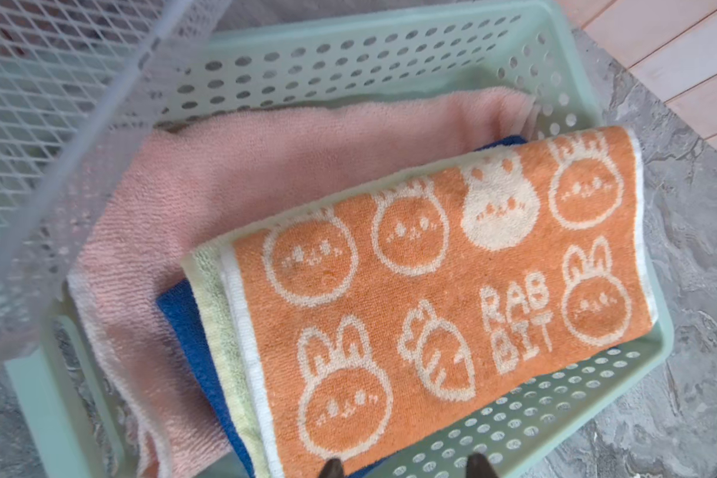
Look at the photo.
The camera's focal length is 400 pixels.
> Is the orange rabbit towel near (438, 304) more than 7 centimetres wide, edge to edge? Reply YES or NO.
YES
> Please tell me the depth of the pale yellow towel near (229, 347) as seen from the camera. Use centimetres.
19.0 centimetres
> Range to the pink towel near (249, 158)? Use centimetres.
23.9 centimetres
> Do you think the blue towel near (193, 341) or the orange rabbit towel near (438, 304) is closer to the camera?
The blue towel
